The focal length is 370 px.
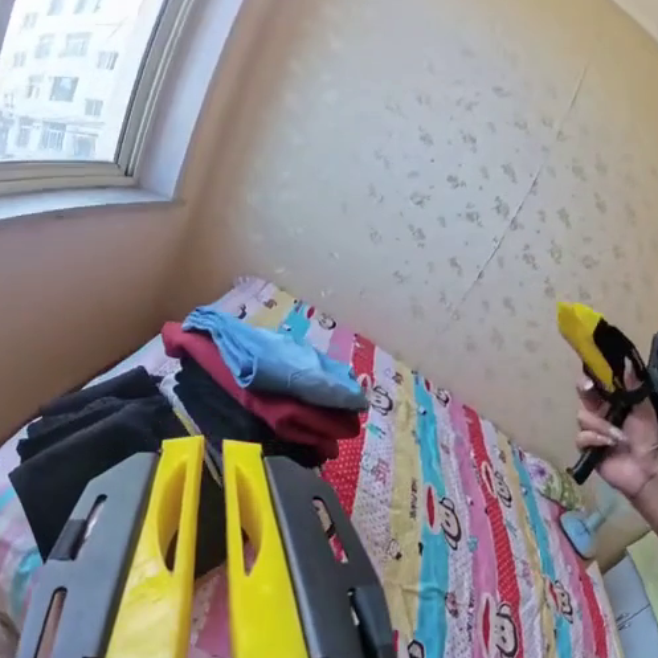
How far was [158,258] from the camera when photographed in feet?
5.695

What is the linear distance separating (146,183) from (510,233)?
1.638m

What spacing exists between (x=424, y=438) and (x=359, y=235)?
0.961 meters

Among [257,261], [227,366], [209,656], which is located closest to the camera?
[209,656]

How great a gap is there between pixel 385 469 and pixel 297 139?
1472 millimetres

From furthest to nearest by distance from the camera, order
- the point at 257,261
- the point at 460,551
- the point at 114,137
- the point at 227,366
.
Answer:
the point at 257,261 > the point at 114,137 > the point at 460,551 > the point at 227,366

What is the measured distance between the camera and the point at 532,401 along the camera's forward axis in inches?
74.87

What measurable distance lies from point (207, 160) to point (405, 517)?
1.710 meters

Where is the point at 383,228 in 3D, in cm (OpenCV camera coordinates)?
(26.3, -47.1, 179.9)

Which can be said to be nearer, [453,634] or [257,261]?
[453,634]

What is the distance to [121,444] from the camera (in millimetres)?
383

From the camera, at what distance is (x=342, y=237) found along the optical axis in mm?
1836

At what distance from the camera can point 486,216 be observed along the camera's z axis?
1718 millimetres

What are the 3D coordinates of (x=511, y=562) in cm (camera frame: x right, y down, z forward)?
(67.6, 70.4, 106.2)

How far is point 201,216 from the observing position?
6.127 feet

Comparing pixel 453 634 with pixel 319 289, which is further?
pixel 319 289

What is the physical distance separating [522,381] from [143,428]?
6.347 feet

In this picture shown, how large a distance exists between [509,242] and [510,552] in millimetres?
1304

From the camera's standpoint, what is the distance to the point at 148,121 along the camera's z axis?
143.1 cm

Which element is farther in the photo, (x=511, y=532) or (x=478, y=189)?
(x=478, y=189)

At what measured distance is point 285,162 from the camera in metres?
1.755

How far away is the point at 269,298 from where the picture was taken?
5.759 feet

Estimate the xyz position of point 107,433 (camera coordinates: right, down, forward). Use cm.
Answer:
(-26.4, 11.6, 38.2)
